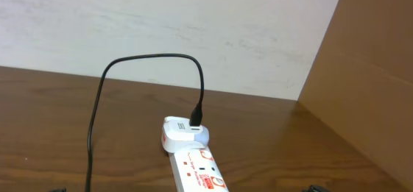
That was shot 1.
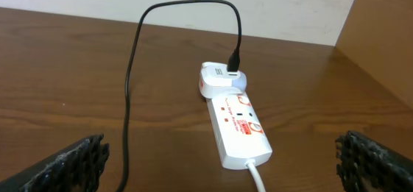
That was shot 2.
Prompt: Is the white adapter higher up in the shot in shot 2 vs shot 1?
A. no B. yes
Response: B

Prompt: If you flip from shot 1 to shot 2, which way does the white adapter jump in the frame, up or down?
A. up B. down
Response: A

